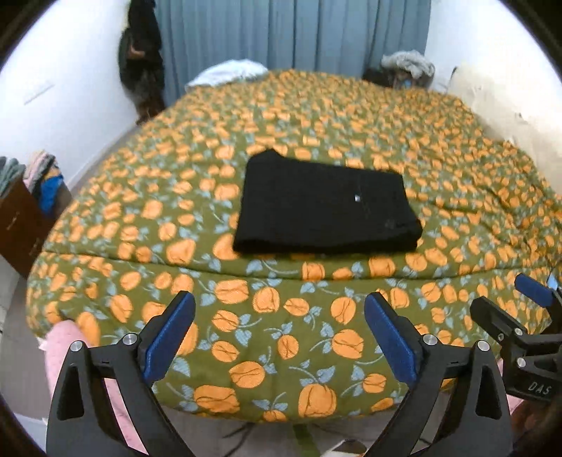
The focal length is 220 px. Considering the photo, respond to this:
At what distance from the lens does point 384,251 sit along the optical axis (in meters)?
0.309

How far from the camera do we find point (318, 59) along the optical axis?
166.7cm

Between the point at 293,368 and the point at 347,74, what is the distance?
237.2cm

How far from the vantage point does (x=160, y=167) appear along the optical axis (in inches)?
17.90

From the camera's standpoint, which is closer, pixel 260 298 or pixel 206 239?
pixel 260 298

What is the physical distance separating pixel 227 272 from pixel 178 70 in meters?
2.612

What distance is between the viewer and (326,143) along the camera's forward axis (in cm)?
51.2

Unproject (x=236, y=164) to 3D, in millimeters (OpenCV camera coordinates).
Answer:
(-91, -147, 450)

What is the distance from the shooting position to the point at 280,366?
0.688 feet

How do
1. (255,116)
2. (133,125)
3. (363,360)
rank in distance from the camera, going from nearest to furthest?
(363,360), (255,116), (133,125)

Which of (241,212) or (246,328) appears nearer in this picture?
(246,328)

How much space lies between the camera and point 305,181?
394 mm

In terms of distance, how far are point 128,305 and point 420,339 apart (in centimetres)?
31.4

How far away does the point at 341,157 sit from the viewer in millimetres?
484

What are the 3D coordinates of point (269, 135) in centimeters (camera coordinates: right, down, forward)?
(-2.3, -25.6, 53.4)

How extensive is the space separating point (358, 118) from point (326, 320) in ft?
2.507

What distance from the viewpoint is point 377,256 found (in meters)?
0.308

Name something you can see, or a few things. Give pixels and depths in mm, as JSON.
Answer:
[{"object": "bed", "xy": [457, 169], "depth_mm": 536}, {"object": "pants", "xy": [325, 206], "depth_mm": 344}]
